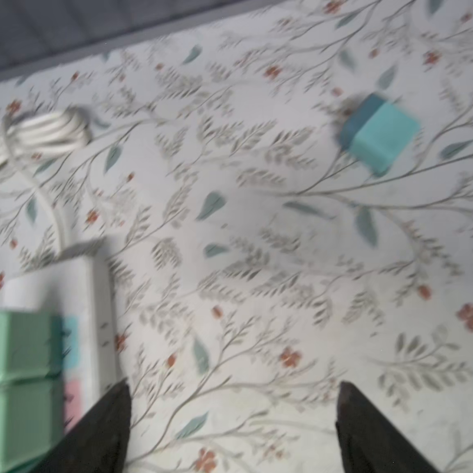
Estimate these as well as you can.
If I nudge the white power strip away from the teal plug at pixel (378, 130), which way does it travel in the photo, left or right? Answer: left
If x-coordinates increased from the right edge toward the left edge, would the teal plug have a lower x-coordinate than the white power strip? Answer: yes
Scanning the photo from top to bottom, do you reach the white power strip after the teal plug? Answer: yes
